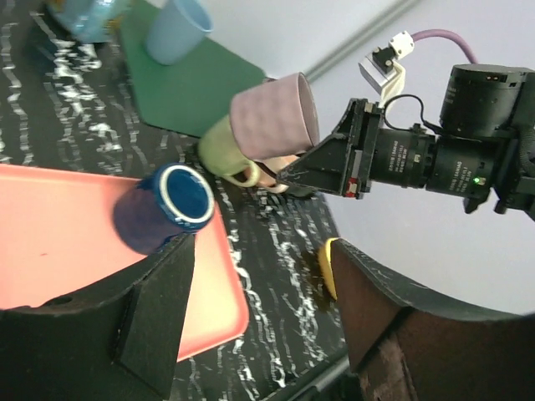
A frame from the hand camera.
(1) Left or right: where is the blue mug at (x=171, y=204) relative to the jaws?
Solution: Left
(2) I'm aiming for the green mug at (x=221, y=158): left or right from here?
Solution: Left
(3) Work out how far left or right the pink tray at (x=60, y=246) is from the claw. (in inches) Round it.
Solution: 8 inches left
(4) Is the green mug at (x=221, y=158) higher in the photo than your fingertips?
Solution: Yep
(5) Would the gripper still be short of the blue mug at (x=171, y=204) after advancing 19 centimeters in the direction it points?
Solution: Nope
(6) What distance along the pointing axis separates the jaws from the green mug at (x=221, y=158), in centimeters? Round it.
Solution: 31 centimeters
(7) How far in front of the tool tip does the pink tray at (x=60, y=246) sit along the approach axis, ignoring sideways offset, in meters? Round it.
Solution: 0.09 meters
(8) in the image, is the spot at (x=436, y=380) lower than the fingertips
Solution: Yep
